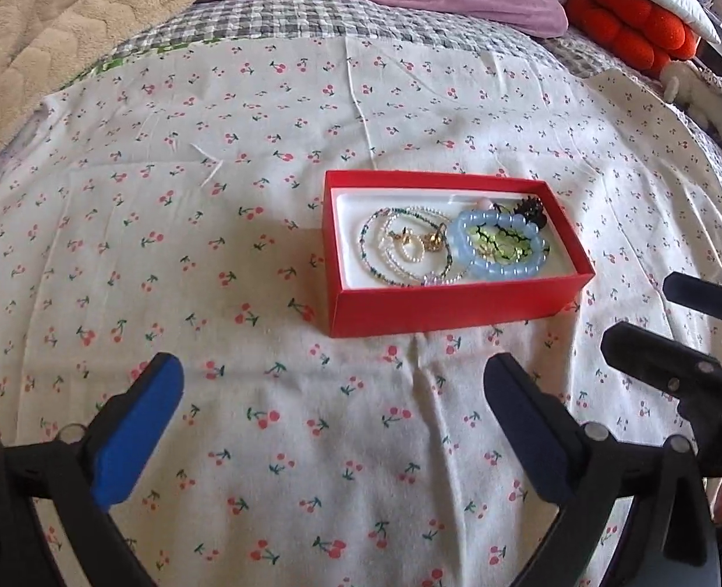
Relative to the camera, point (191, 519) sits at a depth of 15.6 centimeters.
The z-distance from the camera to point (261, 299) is 22.1 centimeters.
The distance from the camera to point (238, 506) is 16.6 centimeters.
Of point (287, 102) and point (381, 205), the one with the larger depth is point (287, 102).
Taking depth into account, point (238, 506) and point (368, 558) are 7.8 centimeters apart.
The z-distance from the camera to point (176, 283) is 22.2 centimeters.
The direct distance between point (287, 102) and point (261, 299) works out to 22.9 centimeters.
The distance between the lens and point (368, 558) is 16.2 centimeters.
